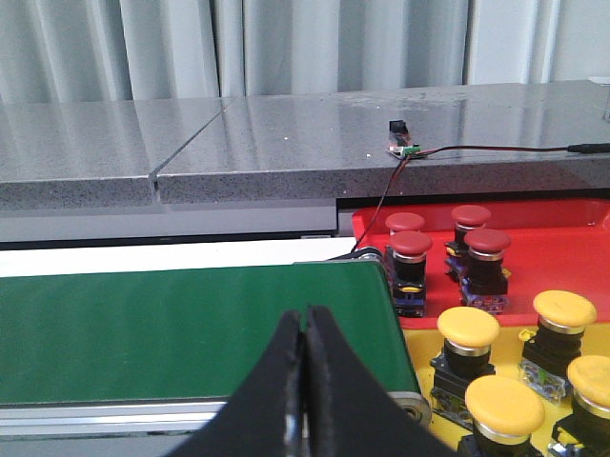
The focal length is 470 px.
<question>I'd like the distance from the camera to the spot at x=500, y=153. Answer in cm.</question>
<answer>57.6 cm.</answer>
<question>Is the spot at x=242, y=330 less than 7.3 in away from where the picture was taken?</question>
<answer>No.</answer>
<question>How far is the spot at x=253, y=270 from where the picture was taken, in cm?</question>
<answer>39.5 cm.</answer>
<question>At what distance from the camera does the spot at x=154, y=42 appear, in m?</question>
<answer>1.137 m.</answer>
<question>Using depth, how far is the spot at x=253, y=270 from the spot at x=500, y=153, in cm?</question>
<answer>35.9 cm.</answer>
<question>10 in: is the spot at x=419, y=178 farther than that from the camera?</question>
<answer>Yes.</answer>
